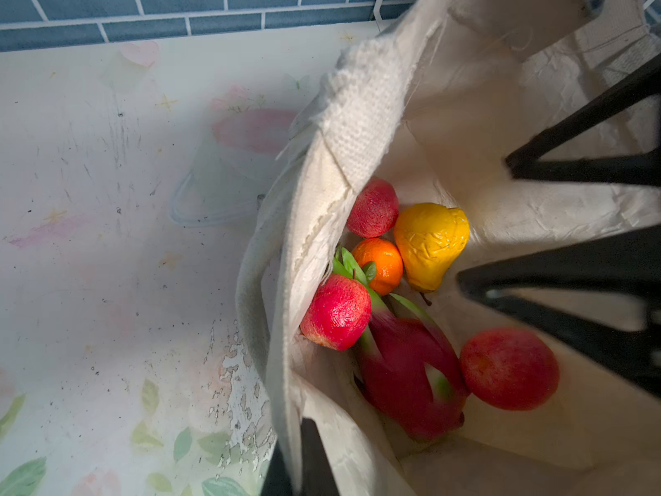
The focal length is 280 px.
The camera sees the point at 244,151 at a depth of 37 cm.
The Euclidean distance from the point at 409,408 to the point at 123,380 measures 26 cm.
Along the camera's viewing axis, the point at 351,204 is 10 cm out.
From where the picture was taken, the point at 207,426 is about 25 cm away.
The point at 96,298 sits 26 cm from the camera.
